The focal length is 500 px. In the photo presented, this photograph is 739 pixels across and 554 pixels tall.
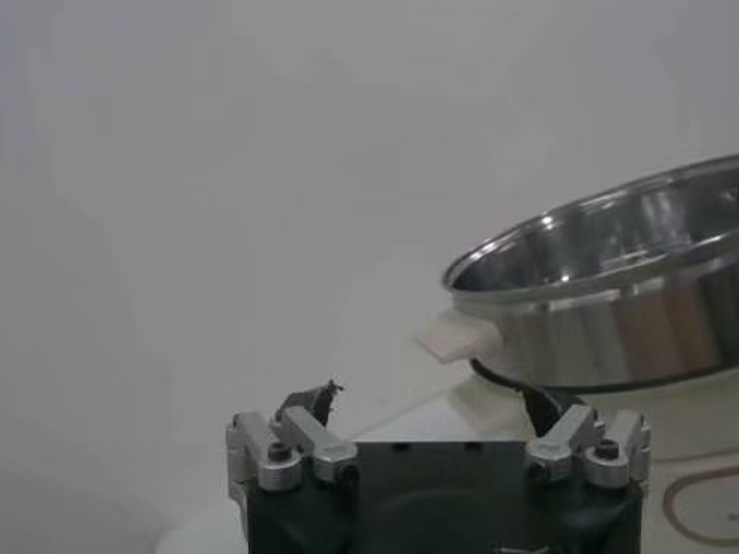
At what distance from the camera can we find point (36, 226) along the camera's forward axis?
60.6 centimetres

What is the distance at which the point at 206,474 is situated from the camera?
2.248 ft

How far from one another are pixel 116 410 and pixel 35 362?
110 millimetres

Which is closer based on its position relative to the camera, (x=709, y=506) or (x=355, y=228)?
(x=709, y=506)

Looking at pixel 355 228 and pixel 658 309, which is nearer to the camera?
pixel 658 309

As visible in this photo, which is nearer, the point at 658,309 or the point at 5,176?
the point at 658,309

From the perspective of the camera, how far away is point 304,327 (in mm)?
678

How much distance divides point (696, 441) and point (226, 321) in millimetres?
540

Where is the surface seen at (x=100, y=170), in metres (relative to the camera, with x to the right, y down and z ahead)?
(-0.319, -0.126, 0.609)

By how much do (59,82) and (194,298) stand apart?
290mm

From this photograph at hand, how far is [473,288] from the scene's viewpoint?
44.0cm

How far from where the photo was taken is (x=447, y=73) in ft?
2.175

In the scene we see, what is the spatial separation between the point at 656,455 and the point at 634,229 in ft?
0.863

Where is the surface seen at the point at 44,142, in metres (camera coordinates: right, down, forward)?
(-0.374, -0.155, 0.594)

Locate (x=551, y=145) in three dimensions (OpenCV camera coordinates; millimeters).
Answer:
(264, -190, 699)

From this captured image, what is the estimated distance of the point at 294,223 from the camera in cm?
65.6

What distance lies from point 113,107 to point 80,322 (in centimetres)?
26.3

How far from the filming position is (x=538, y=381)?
0.314m

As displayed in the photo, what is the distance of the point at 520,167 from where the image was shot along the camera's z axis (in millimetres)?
697

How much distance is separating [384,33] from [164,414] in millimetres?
573

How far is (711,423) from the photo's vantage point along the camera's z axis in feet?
0.877
